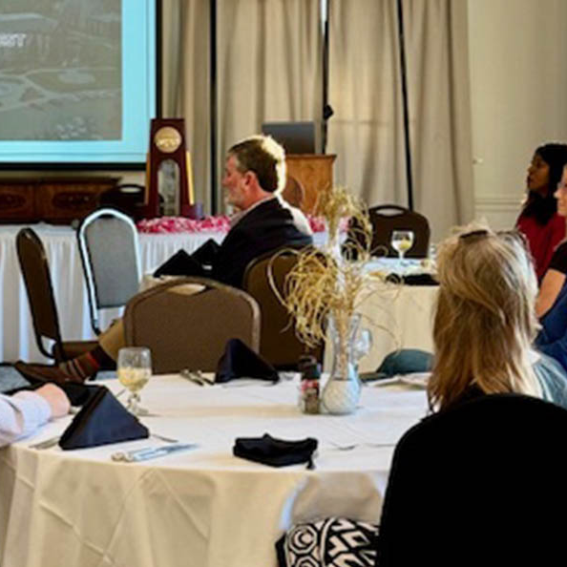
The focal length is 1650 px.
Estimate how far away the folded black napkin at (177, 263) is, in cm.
662.5
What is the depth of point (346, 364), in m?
3.752
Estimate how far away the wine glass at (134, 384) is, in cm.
370.5
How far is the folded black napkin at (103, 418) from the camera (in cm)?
342.0
